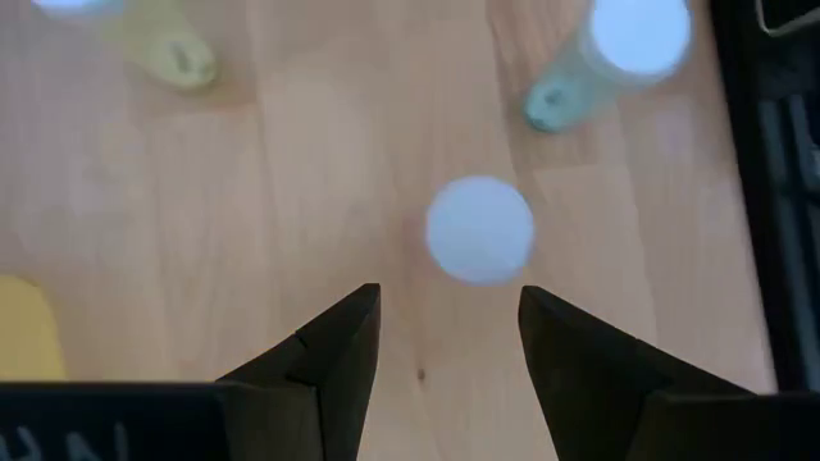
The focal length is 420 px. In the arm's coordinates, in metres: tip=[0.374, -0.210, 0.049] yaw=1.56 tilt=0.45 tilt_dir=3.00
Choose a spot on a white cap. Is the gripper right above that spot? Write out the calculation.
White cap: at (638, 27)
Where the gripper would land: (431, 297)
Gap right in the image ≈ 0.045 m
Gap up in the image ≈ 0.071 m
Image right, in the arm's axes = (cos(yaw), sin(yaw)) = (cos(1.56), sin(1.56)) = (0.011, 1.000)
Image up, in the arm's axes = (-sin(yaw), cos(yaw)) = (-1.000, 0.011)
Move = gap right · image right + gap up · image up = 0.045 · (0.011, 1.000) + 0.071 · (-1.000, 0.011) = (-0.071, 0.046) m
Target = tip + move = (0.374, -0.210) + (-0.071, 0.046) = (0.303, -0.164) m
Length of the move = √((-0.071)² + 0.046²) = 0.085 m
Lined up (within 0.02 m)? 0.085 ≥ 0.02, so no
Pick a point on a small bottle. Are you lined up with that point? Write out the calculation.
Small bottle: at (622, 53)
Where the gripper would land: (431, 297)
Gap right in the image ≈ 0.041 m
Gap up in the image ≈ 0.064 m
Image right, in the arm's axes = (cos(yaw), sin(yaw)) = (cos(1.56), sin(1.56)) = (0.011, 1.000)
Image up, in the arm's axes = (-sin(yaw), cos(yaw)) = (-1.000, 0.011)
Move = gap right · image right + gap up · image up = 0.041 · (0.011, 1.000) + 0.064 · (-1.000, 0.011) = (-0.064, 0.042) m
Target = tip + move = (0.374, -0.210) + (-0.064, 0.042) = (0.310, -0.168) m
Length of the move = √((-0.064)² + 0.042²) = 0.077 m
Lined up (within 0.02 m)? 0.077 ≥ 0.02, so no
